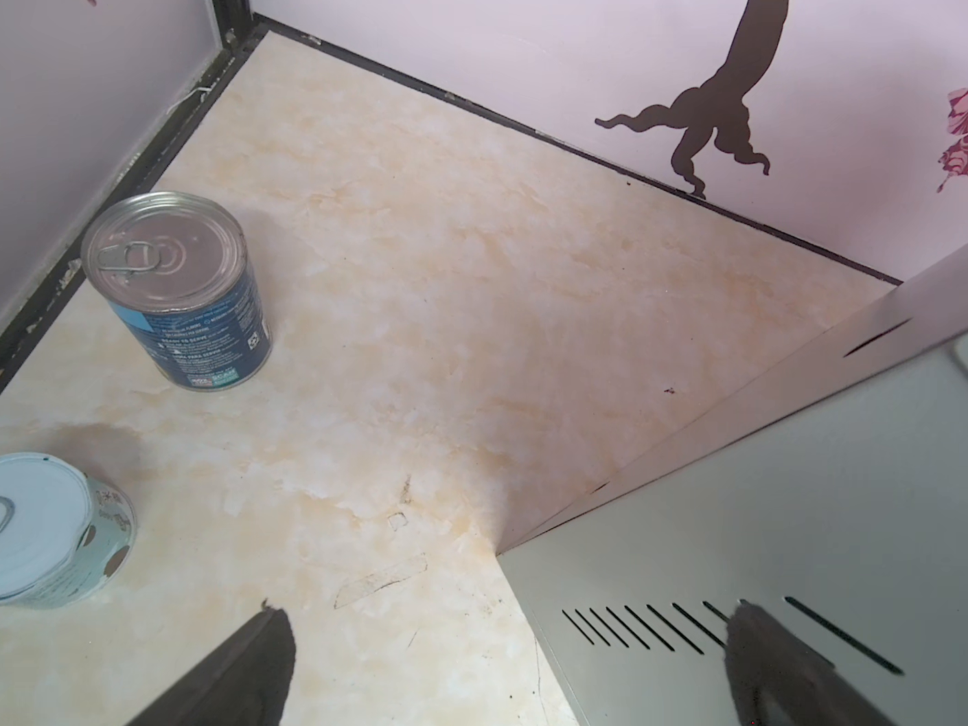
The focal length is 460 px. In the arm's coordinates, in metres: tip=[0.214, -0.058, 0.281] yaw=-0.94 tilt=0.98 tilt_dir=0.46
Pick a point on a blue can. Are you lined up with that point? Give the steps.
Blue can: pixel (180, 288)
Going straight down, the gripper lands at: (402, 640)
Gap right in the picture ≈ -0.157 m
Gap up in the picture ≈ 0.175 m
Picture right, in the arm's axes = (cos(yaw), sin(yaw)) = (cos(-0.94), sin(-0.94)) = (0.590, -0.808)
Picture up, in the arm's axes = (-sin(yaw), cos(yaw)) = (0.808, 0.590)
Move = gap right × picture right + gap up × picture up = -0.157 × (0.590, -0.808) + 0.175 × (0.808, 0.590) = (0.049, 0.230) m
New position = tip + move = (0.214, -0.058) + (0.049, 0.230) = (0.263, 0.172) m
Distance to move = √(0.049² + 0.230²) = 0.235 m
Lined up (within 0.02 m)? 0.235 ≥ 0.02, so no
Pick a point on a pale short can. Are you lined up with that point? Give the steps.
Pale short can: pixel (18, 532)
Going straight down, the gripper lands at: (402, 640)
Gap right in the picture ≈ -0.212 m
Gap up in the picture ≈ 0.049 m
Picture right, in the arm's axes = (cos(yaw), sin(yaw)) = (cos(-0.94), sin(-0.94)) = (0.590, -0.808)
Picture up, in the arm's axes = (-sin(yaw), cos(yaw)) = (0.808, 0.590)
Move = gap right × picture right + gap up × picture up = -0.212 × (0.590, -0.808) + 0.049 × (0.808, 0.590) = (-0.085, 0.200) m
New position = tip + move = (0.214, -0.058) + (-0.085, 0.200) = (0.129, 0.142) m
Distance to move = √((-0.085)² + 0.200²) = 0.217 m
Lined up (within 0.02 m)? 0.217 ≥ 0.02, so no
